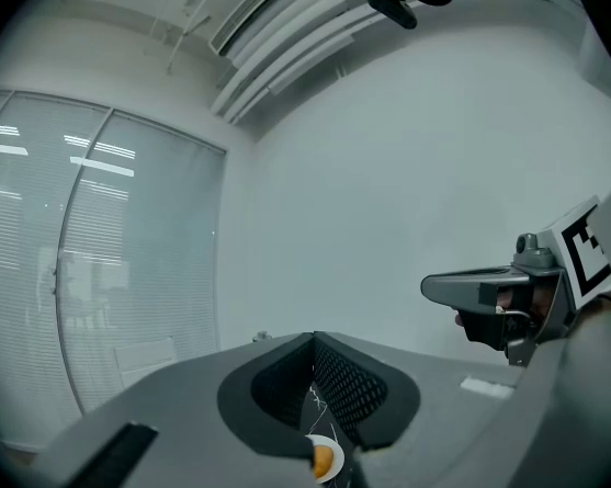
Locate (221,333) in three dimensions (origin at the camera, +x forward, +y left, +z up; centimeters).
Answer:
(112.1, 66.3, -69.4)

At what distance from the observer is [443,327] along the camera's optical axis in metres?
0.47

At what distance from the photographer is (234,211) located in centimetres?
142.4

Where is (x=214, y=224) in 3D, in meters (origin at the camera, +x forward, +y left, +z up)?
(1.288, 0.758, 0.165)

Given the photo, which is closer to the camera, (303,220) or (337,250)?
(337,250)

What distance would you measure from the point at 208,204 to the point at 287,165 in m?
0.73

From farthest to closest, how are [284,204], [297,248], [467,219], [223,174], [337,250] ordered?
[223,174], [284,204], [297,248], [337,250], [467,219]

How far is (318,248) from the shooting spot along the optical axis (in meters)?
0.93

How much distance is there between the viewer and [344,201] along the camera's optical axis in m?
0.85

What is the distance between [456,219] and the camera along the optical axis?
493mm

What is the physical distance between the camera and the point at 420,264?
57.5 cm

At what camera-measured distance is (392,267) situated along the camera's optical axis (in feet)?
2.15

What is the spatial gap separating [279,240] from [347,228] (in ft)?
1.70

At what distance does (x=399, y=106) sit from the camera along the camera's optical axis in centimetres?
68.5

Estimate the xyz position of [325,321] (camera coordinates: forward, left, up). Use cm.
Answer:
(82.5, -10.2, -41.6)

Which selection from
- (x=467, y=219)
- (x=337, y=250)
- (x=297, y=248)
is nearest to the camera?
(x=467, y=219)

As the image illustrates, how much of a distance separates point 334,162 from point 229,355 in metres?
1.05

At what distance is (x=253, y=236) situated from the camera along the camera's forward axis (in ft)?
4.52

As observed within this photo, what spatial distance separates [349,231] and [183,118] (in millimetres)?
1765

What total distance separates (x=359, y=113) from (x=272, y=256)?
112.7 cm

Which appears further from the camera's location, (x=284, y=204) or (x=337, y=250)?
(x=284, y=204)
